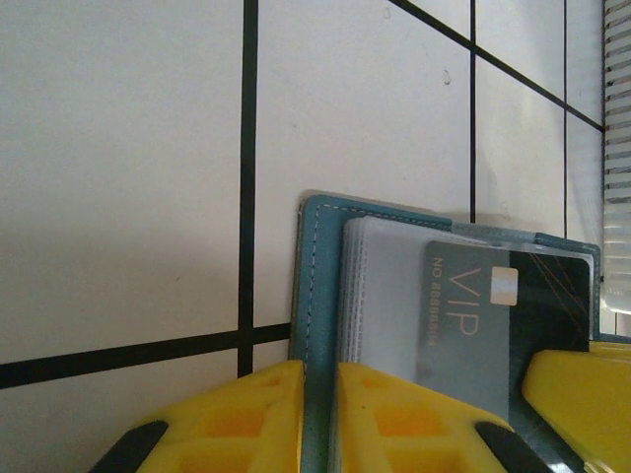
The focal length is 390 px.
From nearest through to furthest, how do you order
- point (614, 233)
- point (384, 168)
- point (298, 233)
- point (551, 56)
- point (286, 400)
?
point (286, 400)
point (298, 233)
point (384, 168)
point (551, 56)
point (614, 233)

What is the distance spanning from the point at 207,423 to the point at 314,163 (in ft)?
0.214

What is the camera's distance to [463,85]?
0.149 metres

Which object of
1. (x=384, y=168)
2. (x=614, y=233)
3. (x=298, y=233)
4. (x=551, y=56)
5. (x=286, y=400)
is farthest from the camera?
(x=614, y=233)

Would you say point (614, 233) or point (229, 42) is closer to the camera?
point (229, 42)

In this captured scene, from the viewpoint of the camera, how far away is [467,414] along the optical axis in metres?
0.066

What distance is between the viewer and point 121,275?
7.3cm

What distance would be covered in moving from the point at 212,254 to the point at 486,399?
87mm

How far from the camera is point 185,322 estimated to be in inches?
3.18

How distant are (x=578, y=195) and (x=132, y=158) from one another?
0.801ft

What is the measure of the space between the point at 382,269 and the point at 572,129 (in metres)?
0.194

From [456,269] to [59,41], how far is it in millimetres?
102

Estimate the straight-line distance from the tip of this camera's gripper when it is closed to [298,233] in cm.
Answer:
3.6

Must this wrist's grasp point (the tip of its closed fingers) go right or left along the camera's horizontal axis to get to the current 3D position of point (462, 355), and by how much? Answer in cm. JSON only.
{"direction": "right", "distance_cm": 4.0}

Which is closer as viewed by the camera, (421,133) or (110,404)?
(110,404)

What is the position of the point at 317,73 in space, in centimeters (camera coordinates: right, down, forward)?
(0.1, -4.4, 10.3)

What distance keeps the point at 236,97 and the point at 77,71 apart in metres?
0.031

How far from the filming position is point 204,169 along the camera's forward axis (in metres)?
0.083

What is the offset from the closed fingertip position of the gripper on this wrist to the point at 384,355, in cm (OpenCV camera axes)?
(1.6, -0.5, 0.3)

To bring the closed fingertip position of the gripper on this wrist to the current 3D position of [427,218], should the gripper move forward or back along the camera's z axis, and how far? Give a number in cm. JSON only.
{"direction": "forward", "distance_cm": 2.9}

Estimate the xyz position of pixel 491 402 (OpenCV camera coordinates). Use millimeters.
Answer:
(51, 47, 112)

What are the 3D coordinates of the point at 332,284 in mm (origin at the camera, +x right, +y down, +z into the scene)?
(5, 11, 96)

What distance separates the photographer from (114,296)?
0.072m

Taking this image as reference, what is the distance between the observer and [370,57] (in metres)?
0.116

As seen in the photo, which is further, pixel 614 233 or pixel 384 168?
pixel 614 233

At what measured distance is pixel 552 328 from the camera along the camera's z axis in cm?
12.2

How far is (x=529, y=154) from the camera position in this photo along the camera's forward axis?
0.186m
